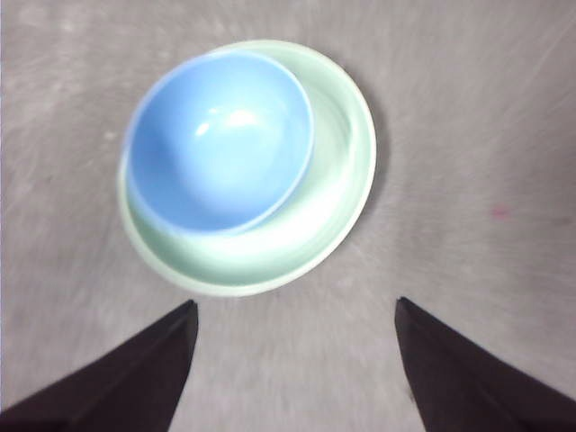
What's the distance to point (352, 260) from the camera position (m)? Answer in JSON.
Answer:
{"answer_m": 0.29}
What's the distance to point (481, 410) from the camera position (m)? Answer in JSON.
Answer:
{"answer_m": 0.08}
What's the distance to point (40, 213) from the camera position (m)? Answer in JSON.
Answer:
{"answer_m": 0.36}
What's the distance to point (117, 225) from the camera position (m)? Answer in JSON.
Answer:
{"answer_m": 0.34}
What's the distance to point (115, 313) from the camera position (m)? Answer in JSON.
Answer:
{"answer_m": 0.32}
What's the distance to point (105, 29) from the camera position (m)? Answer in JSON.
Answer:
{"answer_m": 0.41}
